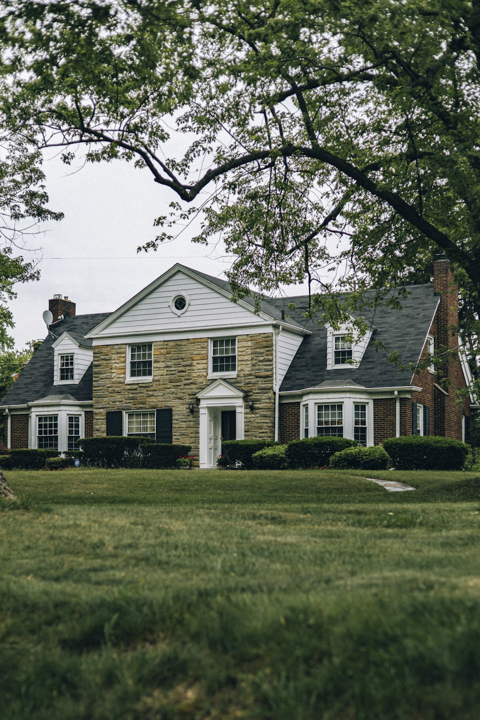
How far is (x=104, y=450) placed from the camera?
26047 millimetres

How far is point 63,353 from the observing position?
34.0m

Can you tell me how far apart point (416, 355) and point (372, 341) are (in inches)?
91.1

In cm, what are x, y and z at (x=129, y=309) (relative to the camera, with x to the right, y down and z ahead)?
(-467, -215, 3044)

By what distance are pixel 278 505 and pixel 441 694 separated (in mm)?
8586

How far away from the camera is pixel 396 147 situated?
1590 cm

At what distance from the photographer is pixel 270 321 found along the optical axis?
2723 centimetres

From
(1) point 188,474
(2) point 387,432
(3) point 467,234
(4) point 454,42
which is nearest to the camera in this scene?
(4) point 454,42

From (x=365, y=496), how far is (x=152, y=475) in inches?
282

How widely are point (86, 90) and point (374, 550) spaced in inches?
424

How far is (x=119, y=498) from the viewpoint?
14273mm

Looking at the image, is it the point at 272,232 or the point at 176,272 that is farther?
the point at 176,272

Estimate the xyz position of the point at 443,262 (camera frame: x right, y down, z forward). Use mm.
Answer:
(8210, -3926, 29000)

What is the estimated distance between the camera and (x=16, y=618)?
5.02 m

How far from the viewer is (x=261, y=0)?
1295cm

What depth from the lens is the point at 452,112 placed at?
13.5 meters

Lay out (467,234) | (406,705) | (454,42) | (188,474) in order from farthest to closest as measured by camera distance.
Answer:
1. (188,474)
2. (467,234)
3. (454,42)
4. (406,705)

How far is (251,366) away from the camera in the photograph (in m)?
27.7

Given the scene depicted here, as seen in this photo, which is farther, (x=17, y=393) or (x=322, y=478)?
(x=17, y=393)

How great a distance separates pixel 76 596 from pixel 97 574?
2.09ft

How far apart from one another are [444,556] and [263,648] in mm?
2659

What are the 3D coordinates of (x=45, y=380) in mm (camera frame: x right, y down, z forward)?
(-9419, 1010, 34750)

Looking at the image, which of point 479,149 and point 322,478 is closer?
point 479,149
